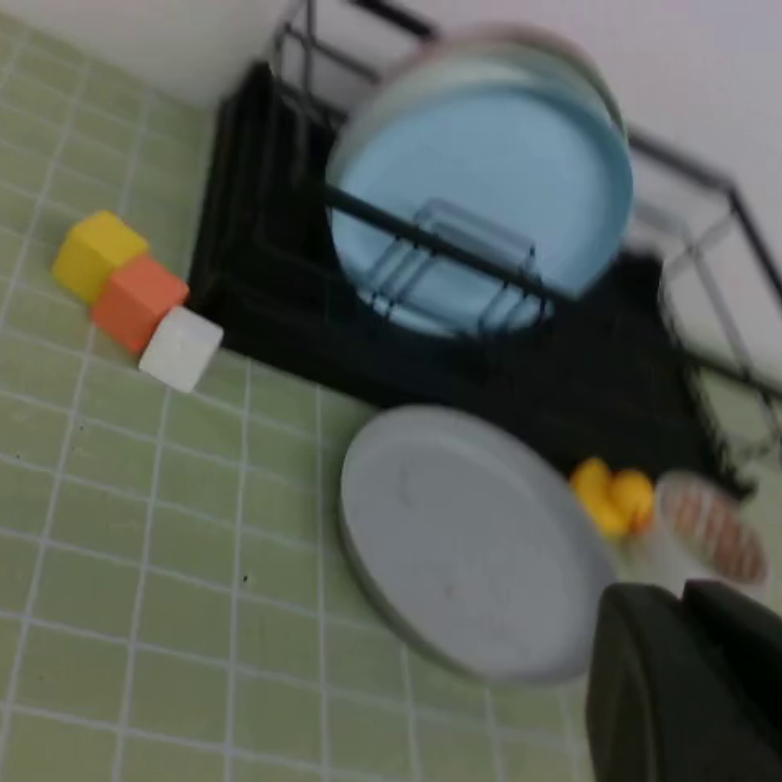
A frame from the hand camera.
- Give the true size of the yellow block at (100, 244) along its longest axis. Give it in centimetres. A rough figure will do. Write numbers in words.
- Five centimetres
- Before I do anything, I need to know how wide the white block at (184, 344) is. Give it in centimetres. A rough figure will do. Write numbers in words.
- Three centimetres
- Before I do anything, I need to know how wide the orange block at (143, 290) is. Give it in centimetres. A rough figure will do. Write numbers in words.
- Five centimetres
